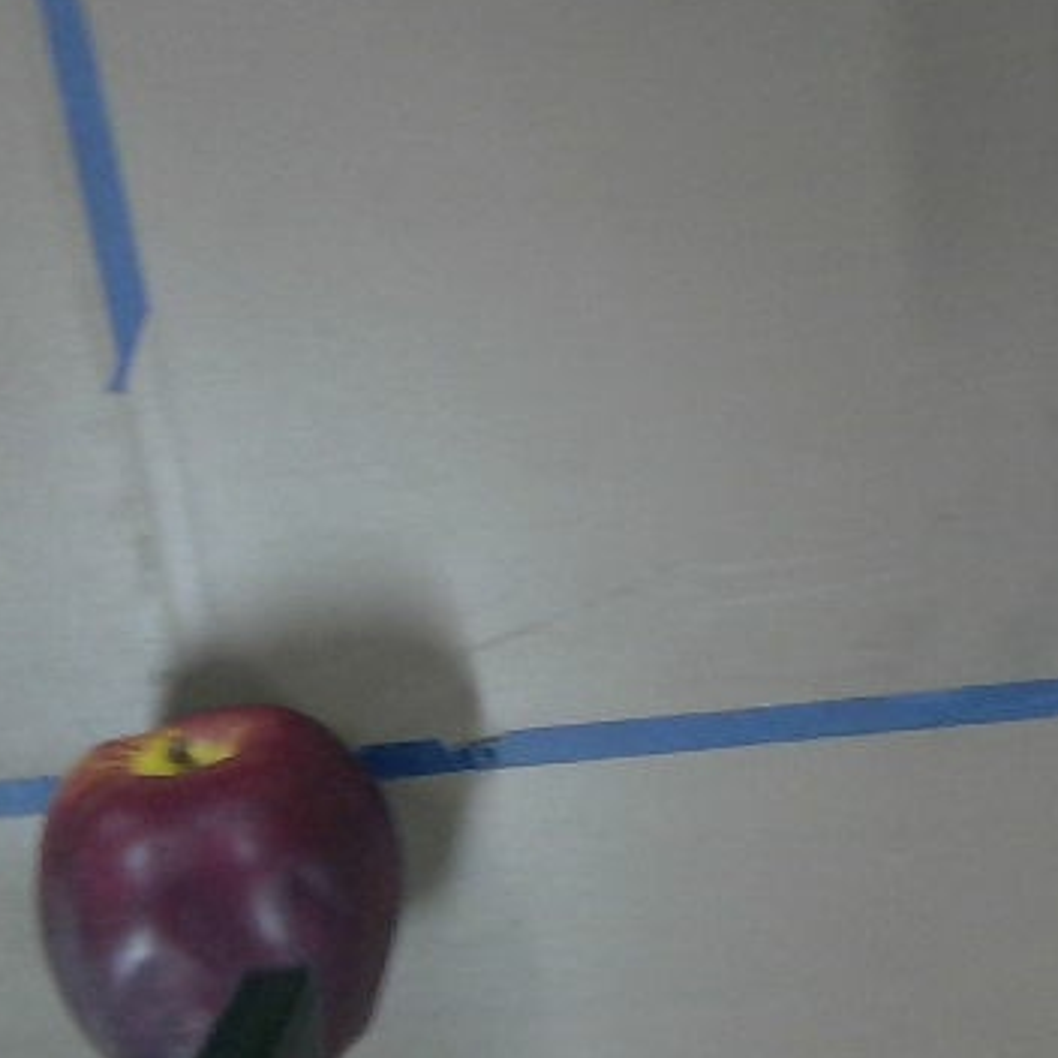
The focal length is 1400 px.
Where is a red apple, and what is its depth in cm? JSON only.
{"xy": [220, 846], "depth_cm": 29.4}
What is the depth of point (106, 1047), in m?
0.303
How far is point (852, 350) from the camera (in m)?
0.314
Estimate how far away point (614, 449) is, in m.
0.322
